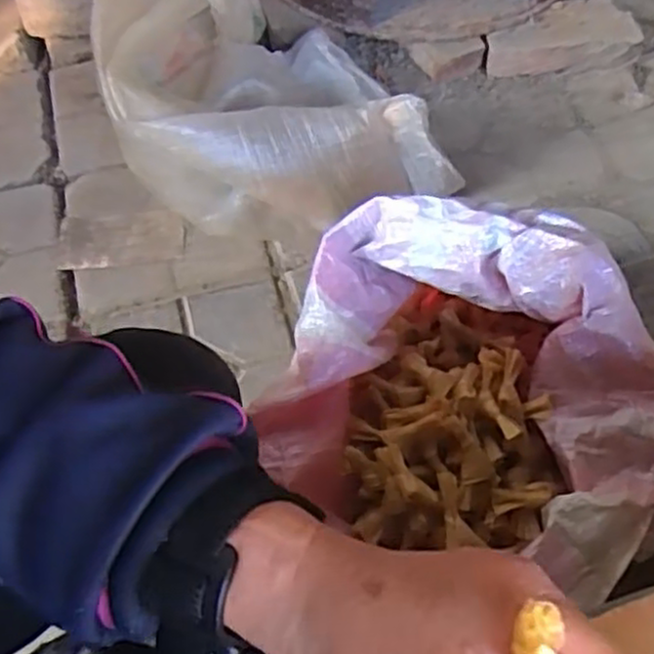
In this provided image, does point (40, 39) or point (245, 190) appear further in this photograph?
point (40, 39)

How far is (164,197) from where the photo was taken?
3.231 feet

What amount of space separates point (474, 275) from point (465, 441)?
130 millimetres

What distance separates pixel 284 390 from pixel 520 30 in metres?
0.782

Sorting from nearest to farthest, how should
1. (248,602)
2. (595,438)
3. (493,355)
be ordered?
(248,602) → (595,438) → (493,355)

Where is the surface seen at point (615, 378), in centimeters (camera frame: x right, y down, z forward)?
(21.4, 3.7, 54.6)

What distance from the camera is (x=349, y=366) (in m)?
0.574

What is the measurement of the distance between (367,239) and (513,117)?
56.8 cm

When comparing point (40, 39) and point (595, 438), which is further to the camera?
point (40, 39)

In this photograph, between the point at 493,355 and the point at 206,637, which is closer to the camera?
the point at 206,637

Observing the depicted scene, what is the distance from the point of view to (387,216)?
1.966ft

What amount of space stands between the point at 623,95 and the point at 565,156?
5.82 inches

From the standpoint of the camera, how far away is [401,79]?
112.5 cm

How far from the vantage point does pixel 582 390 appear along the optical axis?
57.1 cm

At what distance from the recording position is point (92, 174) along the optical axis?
103.9 centimetres

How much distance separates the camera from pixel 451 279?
0.596 m

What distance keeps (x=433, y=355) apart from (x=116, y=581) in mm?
429

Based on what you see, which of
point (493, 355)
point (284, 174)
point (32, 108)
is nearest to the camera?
point (493, 355)

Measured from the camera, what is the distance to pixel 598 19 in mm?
1078

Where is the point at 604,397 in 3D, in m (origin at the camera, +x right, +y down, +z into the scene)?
(0.209, 0.052, 0.555)

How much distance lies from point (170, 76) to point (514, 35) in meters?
0.517

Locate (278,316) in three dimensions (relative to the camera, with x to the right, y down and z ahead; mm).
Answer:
(-58, -14, 908)

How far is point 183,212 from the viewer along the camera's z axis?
0.995 metres
